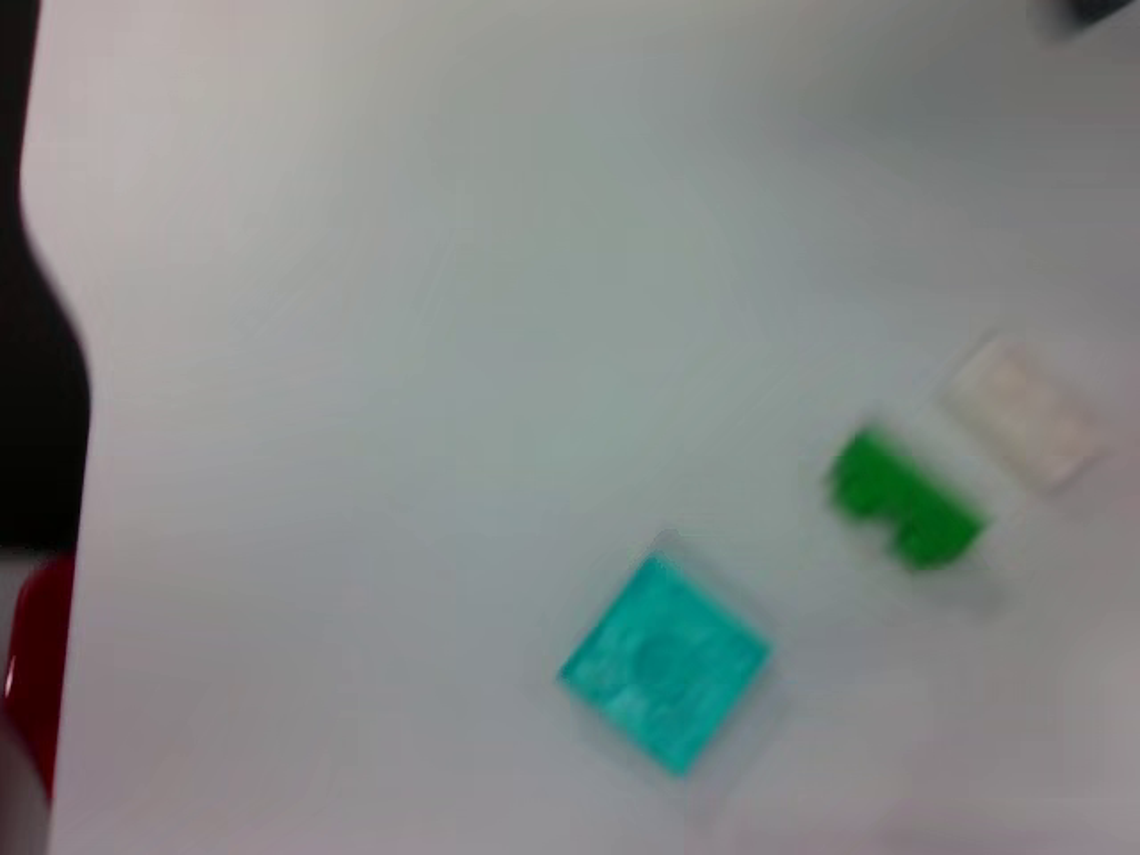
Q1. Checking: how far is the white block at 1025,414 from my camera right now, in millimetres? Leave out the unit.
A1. 234

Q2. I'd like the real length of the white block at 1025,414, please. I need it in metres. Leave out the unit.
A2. 0.034

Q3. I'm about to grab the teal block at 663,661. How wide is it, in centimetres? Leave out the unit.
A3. 3.2

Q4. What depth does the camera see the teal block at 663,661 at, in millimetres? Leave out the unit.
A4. 221

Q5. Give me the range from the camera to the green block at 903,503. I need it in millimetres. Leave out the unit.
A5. 223

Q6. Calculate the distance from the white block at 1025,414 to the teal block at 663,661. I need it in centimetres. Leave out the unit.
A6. 9.5

